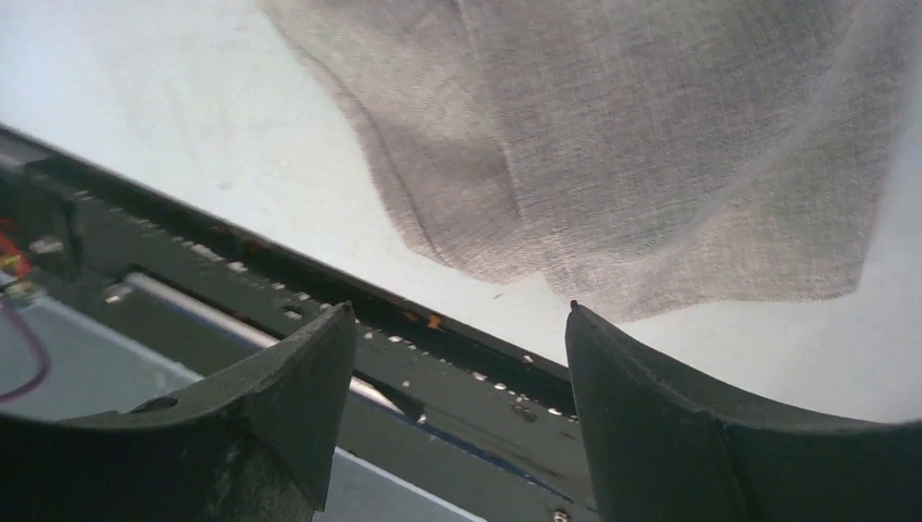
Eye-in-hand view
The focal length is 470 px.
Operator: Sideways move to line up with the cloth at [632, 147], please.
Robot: Roughly 60 mm to the right.
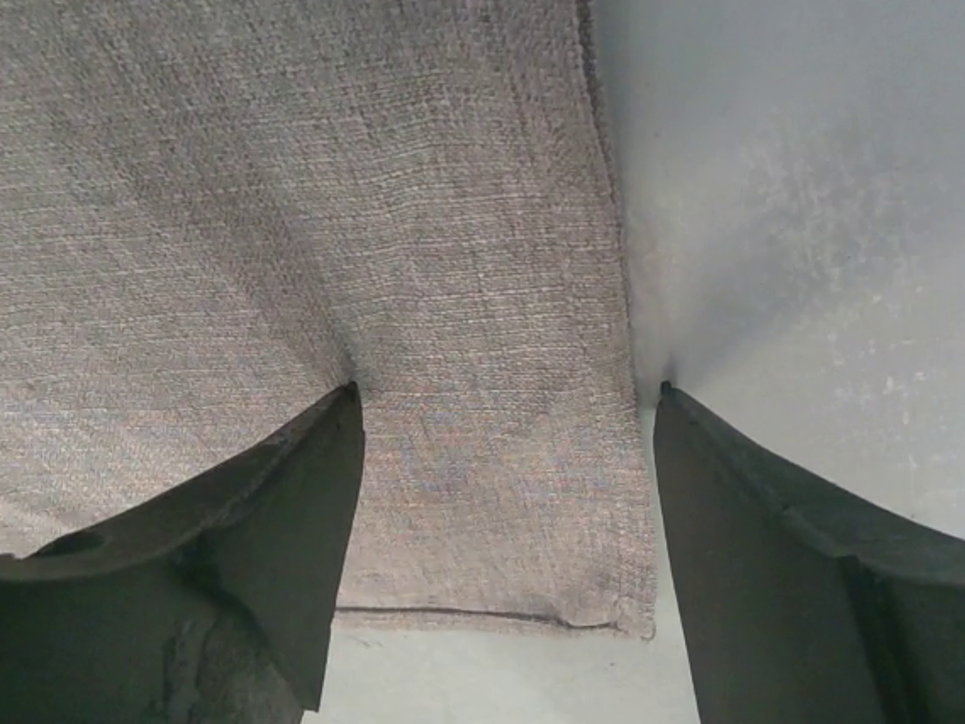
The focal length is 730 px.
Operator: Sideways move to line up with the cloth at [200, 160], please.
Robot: Roughly 48 mm to the left.
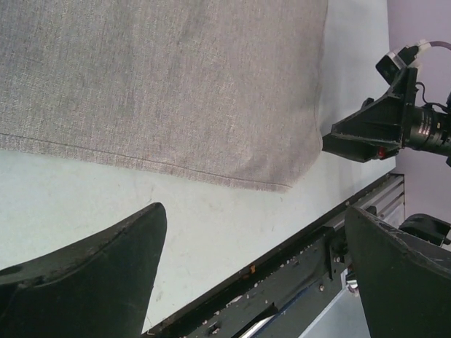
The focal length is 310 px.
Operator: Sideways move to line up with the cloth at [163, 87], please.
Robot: Roughly 81 mm to the left.
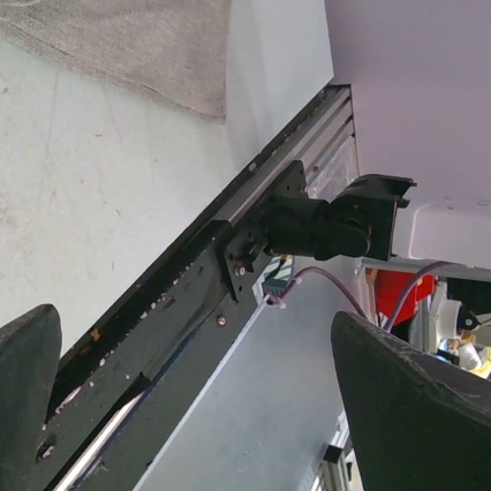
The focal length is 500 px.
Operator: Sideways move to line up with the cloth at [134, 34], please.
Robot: Roughly 46 mm to the left.
